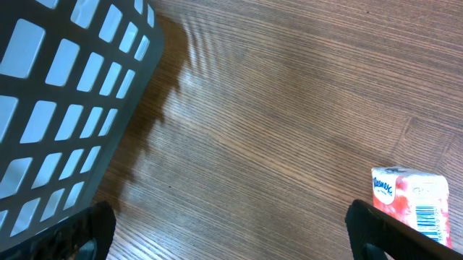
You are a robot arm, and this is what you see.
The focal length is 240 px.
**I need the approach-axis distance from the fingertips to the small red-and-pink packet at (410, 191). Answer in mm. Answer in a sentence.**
Measured along the approach axis, the fingertips are short of the small red-and-pink packet at (410, 191) by 57 millimetres.

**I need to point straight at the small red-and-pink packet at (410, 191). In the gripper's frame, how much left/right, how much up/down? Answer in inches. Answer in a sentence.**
The in-plane displacement from the gripper axis to the small red-and-pink packet at (410, 191) amounts to 4.9 inches right and 1.5 inches down.

